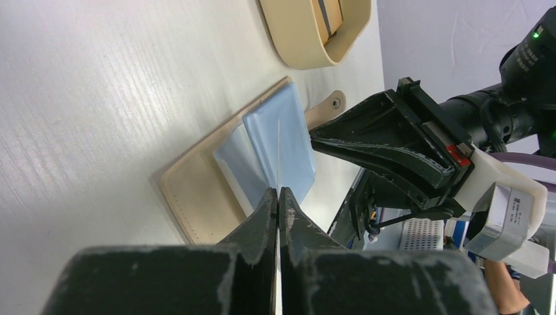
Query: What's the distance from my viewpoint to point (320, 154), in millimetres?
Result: approx. 314 millimetres
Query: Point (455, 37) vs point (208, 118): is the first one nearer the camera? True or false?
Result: false
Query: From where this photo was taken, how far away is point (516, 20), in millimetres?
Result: approx. 535 millimetres
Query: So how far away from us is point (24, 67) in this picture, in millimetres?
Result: approx. 96 millimetres
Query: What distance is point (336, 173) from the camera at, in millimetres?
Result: approx. 360 millimetres
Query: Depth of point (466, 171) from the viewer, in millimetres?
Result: approx. 215 millimetres
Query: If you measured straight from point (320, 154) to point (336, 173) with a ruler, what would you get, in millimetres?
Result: approx. 58 millimetres
